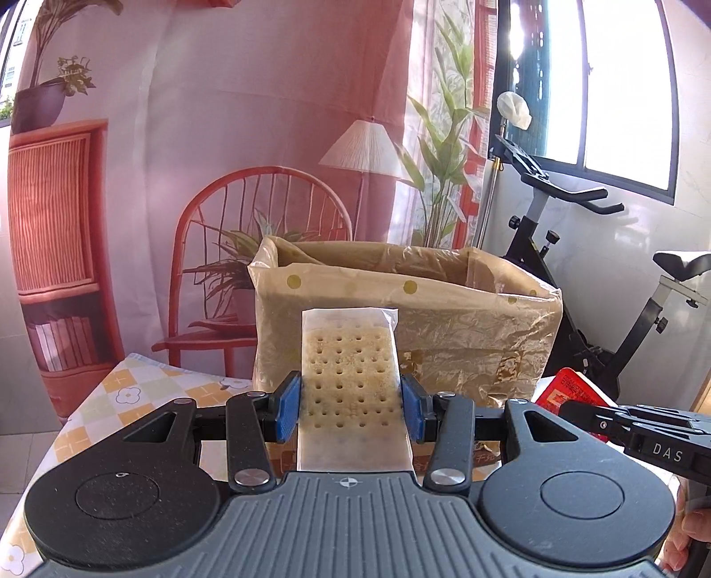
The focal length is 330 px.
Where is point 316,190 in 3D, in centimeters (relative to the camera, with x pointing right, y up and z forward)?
(-6.8, 23.2, 67.3)

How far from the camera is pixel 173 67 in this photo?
1.347 feet

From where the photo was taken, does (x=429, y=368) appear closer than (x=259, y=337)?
No

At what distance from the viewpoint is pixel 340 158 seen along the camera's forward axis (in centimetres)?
67.3

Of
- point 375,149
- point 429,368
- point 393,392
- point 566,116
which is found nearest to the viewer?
point 393,392

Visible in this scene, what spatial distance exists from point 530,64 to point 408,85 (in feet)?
4.316

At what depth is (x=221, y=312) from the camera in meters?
0.654

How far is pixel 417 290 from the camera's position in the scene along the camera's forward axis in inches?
10.00

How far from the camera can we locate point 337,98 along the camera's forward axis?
0.612 metres

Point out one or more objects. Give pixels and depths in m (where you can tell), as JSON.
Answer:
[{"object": "exercise bike", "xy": [527, 243], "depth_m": 1.121}, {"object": "red packet", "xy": [573, 394]}, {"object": "clear wrapper", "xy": [351, 378]}, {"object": "lamp", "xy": [363, 151], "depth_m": 0.696}]

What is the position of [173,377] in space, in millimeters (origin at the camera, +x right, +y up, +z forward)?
(-275, -122, 463)

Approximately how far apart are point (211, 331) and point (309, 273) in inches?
19.39

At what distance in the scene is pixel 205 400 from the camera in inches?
16.57

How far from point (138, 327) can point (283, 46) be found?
617mm

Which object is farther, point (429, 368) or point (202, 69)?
point (202, 69)

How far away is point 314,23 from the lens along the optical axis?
1.663 ft

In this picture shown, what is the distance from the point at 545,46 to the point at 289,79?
167.7 centimetres

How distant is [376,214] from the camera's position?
0.788 m
